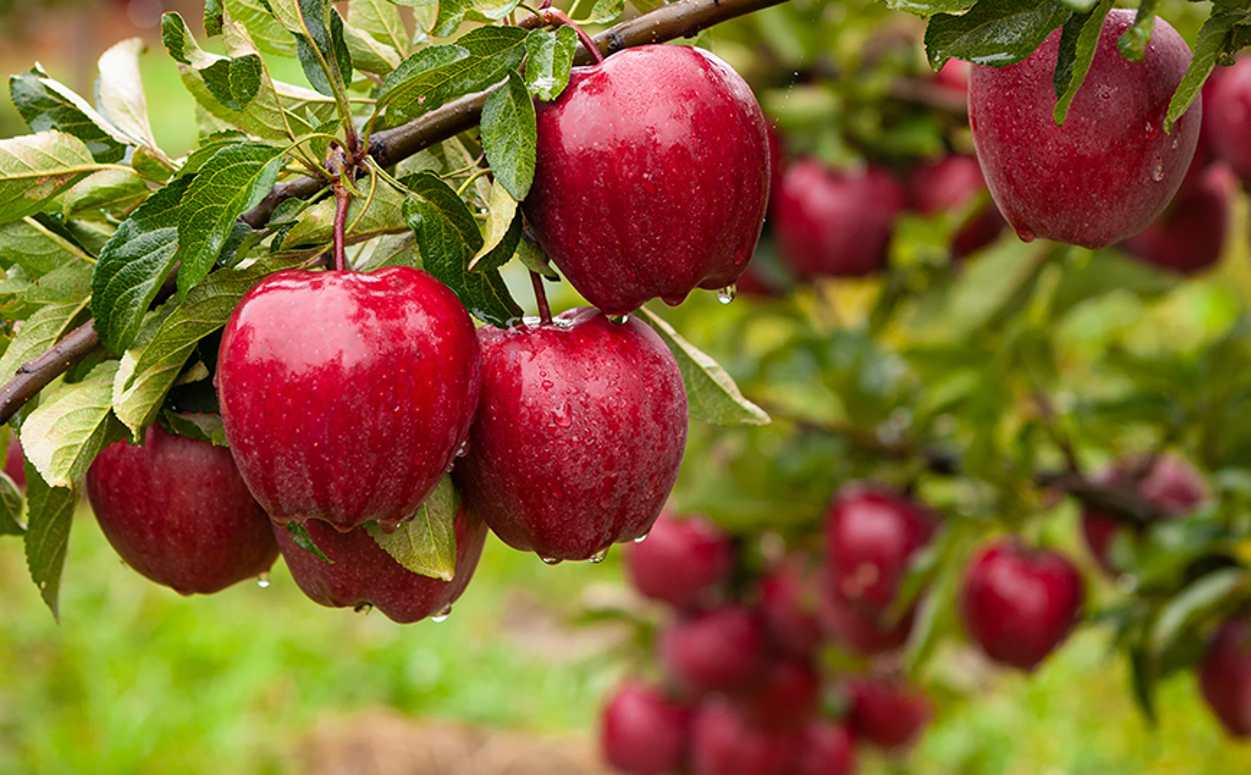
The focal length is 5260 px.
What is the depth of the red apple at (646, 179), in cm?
150.1
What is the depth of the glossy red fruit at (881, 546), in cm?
234.0
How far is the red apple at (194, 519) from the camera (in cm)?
156.5
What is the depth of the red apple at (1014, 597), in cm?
224.1
